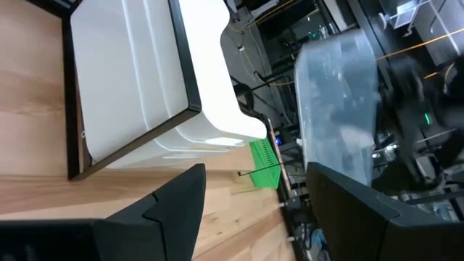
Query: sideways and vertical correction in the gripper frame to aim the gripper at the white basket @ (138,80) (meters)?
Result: You'd move 0.081 meters left and 0.033 meters up.
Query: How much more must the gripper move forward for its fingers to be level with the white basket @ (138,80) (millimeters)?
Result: Close to 78 millimeters.
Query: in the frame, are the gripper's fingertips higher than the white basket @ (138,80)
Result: No.
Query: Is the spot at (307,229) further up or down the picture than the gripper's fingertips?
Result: The spot at (307,229) is further down in the picture.
